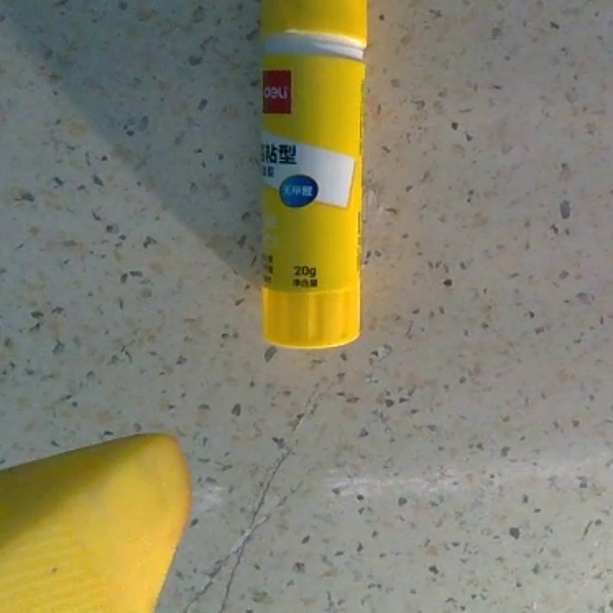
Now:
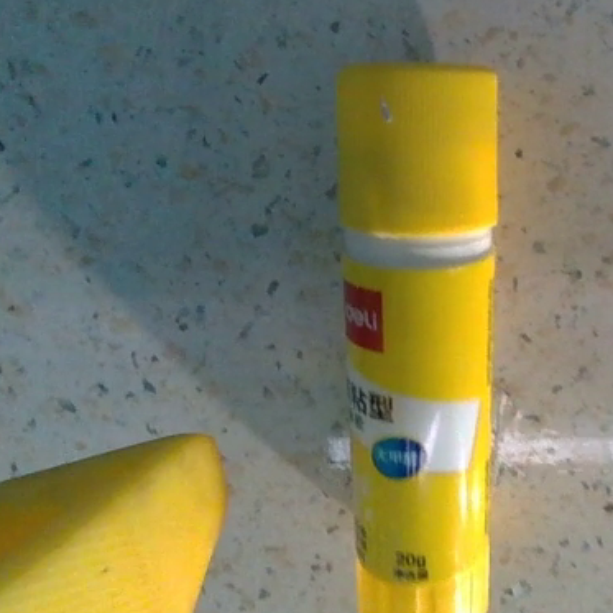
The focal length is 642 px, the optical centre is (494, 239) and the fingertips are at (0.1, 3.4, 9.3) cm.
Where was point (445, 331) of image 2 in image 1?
[333, 101]
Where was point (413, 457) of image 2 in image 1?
[309, 190]
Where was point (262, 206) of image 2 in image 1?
[198, 43]
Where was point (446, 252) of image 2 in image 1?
[335, 48]
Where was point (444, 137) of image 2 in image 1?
out of view
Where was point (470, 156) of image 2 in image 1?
out of view
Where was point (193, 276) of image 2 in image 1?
[140, 93]
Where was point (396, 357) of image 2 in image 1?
[300, 116]
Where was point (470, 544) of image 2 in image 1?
[348, 269]
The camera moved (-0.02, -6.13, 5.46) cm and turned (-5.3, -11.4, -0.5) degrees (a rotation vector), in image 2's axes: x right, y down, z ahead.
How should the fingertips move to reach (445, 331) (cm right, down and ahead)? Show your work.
Match in image 1: (333, 101)
Lens distortion: small
Corrected for the turn = (333, 101) rotated by (5.3, 11.4, 0.5) degrees = (463, 41)
Disparity in y = 41 - 331 = -290 px
Pixels from centre = 41 - 239 = -198 px
Depth = (focal length * move down - pixels from centre * move ahead) / disparity = (642 * (-6.13) - (-198) * 5.46) / (-290) = (-3935.46 - (-1081.08)) / (-290) = -2854.38 / (-290) = 9.8 cm
Right of the camera = (x - centre x) * depth / focal length = (445 - 494) * 9.8 / 642 = -0.7 cm
Down from the camera = (y - centre y) * depth / focal length = (331 - 239) * 9.8 / 642 = 1.4 cm
From the fingertips = (right, down, depth) - fingertips = (-0.7, 1.4, 9.8) - (0.1, 3.4, 9.3) = (-0.8, -2.0, 0.5) cm
Between the fingers? maybe
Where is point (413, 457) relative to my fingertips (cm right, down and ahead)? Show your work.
Match in image 1: (309, 190)
Lens distortion: small
Corrected for the turn = (309, 190) rotated by (5.3, 11.4, 0.5) degrees = (441, 131)
Disparity in y = 131 - 457 = -326 px
Pixels from centre = 131 - 239 = -108 px
Depth = (focal length * move down - pixels from centre * move ahead) / disparity = (642 * (-6.13) - (-108) * 5.46) / (-326) = (-3935.46 - (-589.68)) / (-326) = -3345.78 / (-326) = 10.3 cm
Right of the camera = (x - centre x) * depth / focal length = (413 - 494) * 10.3 / 642 = -1.3 cm
Down from the camera = (y - centre y) * depth / focal length = (457 - 239) * 10.3 / 642 = 3.5 cm
From the fingertips = (right, down, depth) - fingertips = (-1.3, 3.5, 10.3) - (0.1, 3.4, 9.3) = (-1.4, 0.1, 1.0) cm
Between the fingers? maybe
